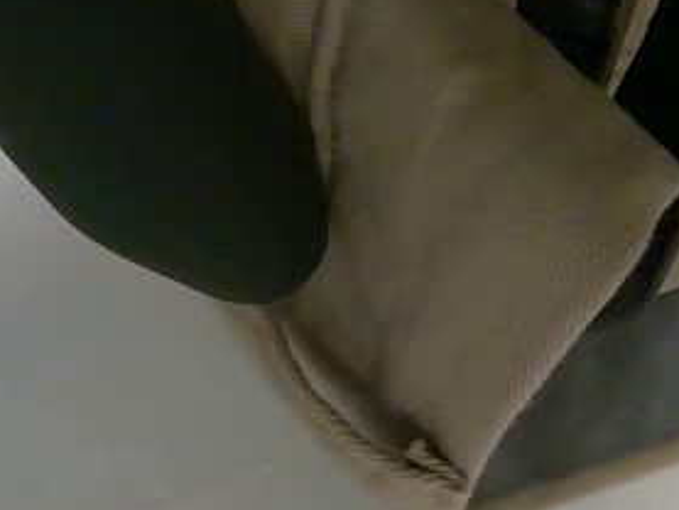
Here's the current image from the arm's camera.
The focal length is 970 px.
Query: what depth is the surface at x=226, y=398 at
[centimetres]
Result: 14.7 centimetres from the camera.
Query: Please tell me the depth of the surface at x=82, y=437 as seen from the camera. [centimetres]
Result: Close to 14.2 centimetres.
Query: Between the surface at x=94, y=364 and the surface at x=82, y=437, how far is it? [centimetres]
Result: The distance is about 1.1 centimetres.
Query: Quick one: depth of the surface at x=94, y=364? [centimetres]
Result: 14.5 centimetres, roughly.
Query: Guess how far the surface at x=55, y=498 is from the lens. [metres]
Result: Depth: 0.139 metres.
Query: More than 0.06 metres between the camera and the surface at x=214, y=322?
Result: yep
